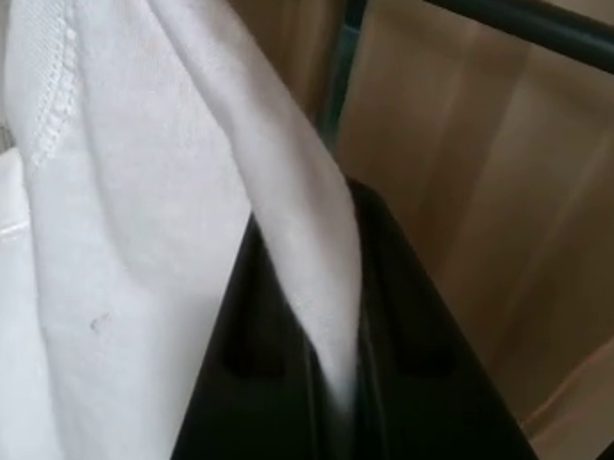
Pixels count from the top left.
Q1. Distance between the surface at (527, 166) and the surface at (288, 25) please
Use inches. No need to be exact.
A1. 12in

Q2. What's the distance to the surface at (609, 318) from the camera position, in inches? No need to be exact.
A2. 25in

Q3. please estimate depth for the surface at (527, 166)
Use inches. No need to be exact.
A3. 23in

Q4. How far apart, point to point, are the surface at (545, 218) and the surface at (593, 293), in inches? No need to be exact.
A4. 4in

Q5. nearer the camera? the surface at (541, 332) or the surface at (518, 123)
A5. the surface at (518, 123)

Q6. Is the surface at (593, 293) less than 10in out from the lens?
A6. no

